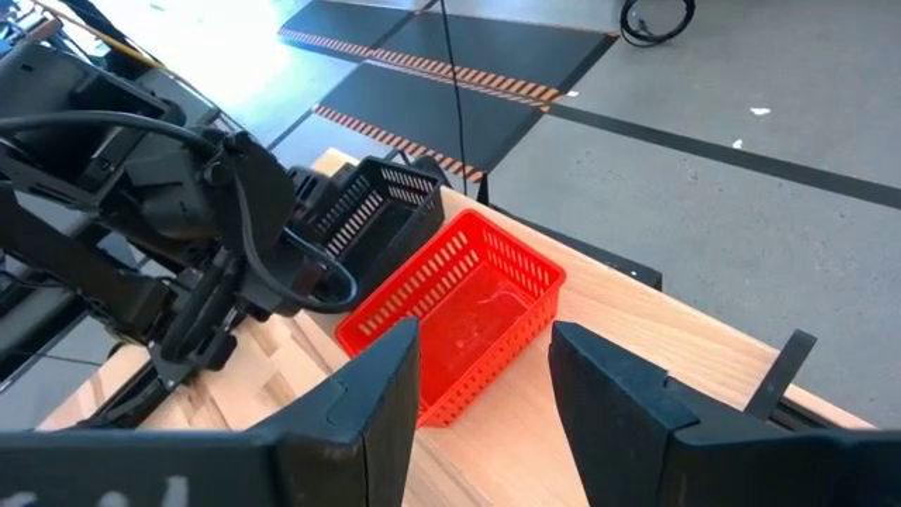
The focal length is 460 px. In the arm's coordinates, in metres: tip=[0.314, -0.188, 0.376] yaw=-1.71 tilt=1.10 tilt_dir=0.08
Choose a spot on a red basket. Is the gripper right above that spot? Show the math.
Red basket: at (476, 283)
Spot straight below the gripper: below the image
Offset right in the image ≈ -0.079 m
Offset up in the image ≈ 0.194 m
Image right, in the arm's axes = (cos(yaw), sin(yaw)) = (cos(-1.71), sin(-1.71)) = (-0.139, -0.990)
Image up, in the arm's axes = (-sin(yaw), cos(yaw)) = (0.990, -0.139)
Move = offset right · image right + offset up · image up = -0.079 · (-0.139, -0.990) + 0.194 · (0.990, -0.139) = (0.203, 0.051) m
Goal = tip + move = (0.314, -0.188) + (0.203, 0.051) = (0.517, -0.137) m
Distance to move = √(0.203² + 0.051²) = 0.209 m
Lined up (within 0.02 m)? 0.209 ≥ 0.02, so no
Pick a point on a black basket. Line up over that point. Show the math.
Black basket: at (383, 218)
Spot straight below the gripper: below the image
Offset right in the image ≈ -0.182 m
Offset up in the image ≈ 0.306 m
Image right, in the arm's axes = (cos(yaw), sin(yaw)) = (cos(-1.71), sin(-1.71)) = (-0.139, -0.990)
Image up, in the arm's axes = (-sin(yaw), cos(yaw)) = (0.990, -0.139)
Move = offset right · image right + offset up · image up = -0.182 · (-0.139, -0.990) + 0.306 · (0.990, -0.139) = (0.328, 0.138) m
Goal = tip + move = (0.314, -0.188) + (0.328, 0.138) = (0.642, -0.050) m
Distance to move = √(0.328² + 0.138²) = 0.356 m
Lined up before moving (within 0.02 m)? 0.356 ≥ 0.02, so no
